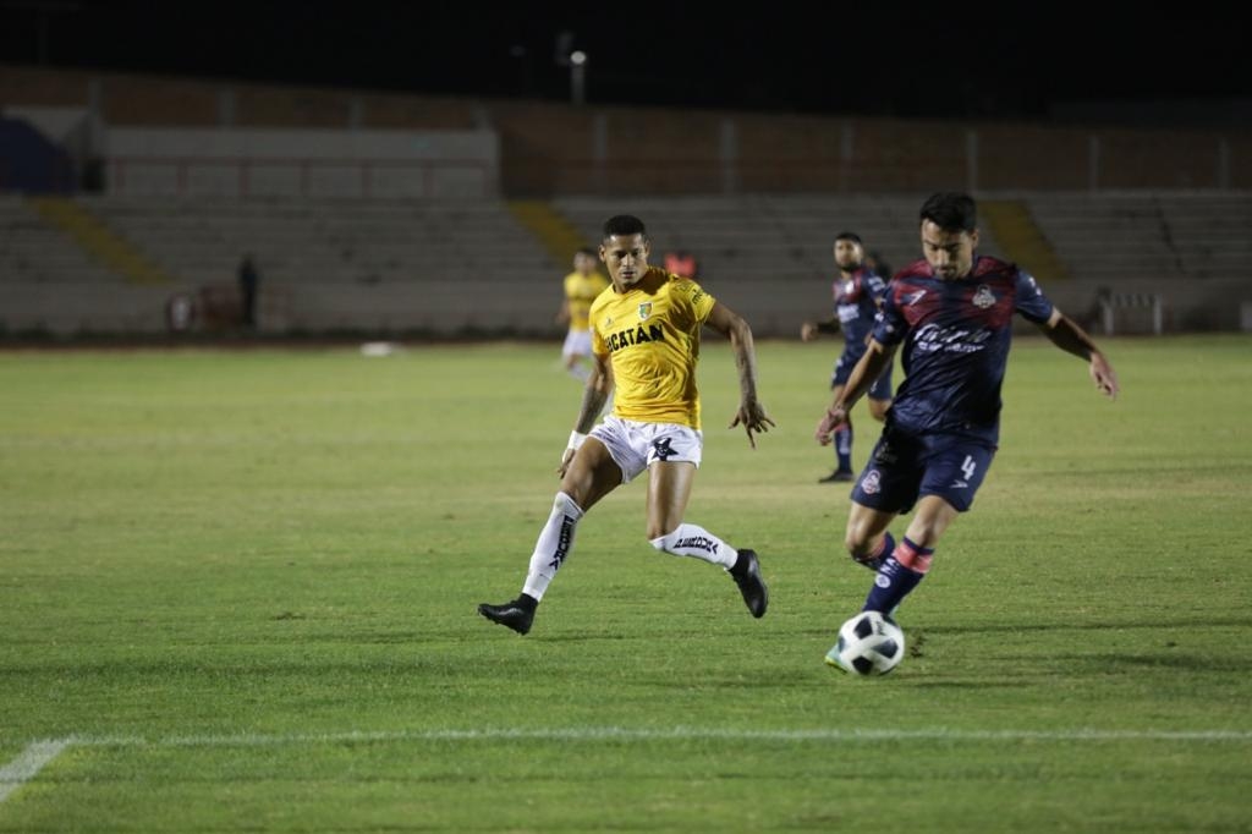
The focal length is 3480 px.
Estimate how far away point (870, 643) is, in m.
15.633
